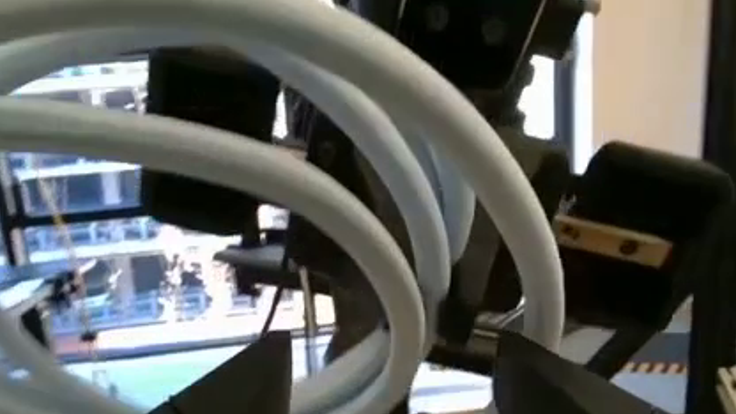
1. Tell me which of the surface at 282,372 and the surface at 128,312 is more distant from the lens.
Out of the surface at 282,372 and the surface at 128,312, the one further from the camera is the surface at 128,312.
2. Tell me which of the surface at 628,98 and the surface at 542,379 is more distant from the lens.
Out of the surface at 628,98 and the surface at 542,379, the one further from the camera is the surface at 628,98.
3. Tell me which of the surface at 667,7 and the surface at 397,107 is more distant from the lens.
Out of the surface at 667,7 and the surface at 397,107, the one further from the camera is the surface at 667,7.
